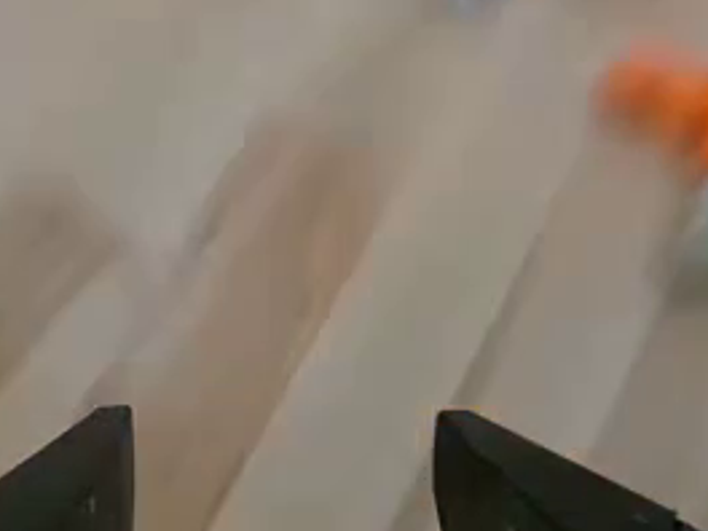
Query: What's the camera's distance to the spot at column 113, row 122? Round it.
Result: approx. 21 centimeters
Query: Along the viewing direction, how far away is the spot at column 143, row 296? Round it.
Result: approx. 21 centimeters
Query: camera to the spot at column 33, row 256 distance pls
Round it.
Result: approx. 20 centimeters
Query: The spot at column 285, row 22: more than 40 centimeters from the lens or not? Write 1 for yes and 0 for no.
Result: 0
